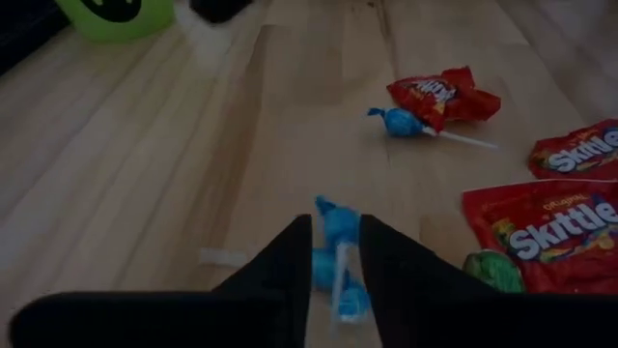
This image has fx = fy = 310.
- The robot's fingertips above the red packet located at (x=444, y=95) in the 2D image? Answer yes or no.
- no
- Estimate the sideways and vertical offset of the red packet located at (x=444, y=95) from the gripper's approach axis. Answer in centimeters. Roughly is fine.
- right 9 cm and up 3 cm
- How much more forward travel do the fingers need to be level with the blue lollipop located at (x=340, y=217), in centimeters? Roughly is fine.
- about 4 cm
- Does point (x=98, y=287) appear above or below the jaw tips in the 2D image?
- below
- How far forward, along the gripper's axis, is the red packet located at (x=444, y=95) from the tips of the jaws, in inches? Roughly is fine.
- about 5 in
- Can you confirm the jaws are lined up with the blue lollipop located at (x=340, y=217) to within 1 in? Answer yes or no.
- yes
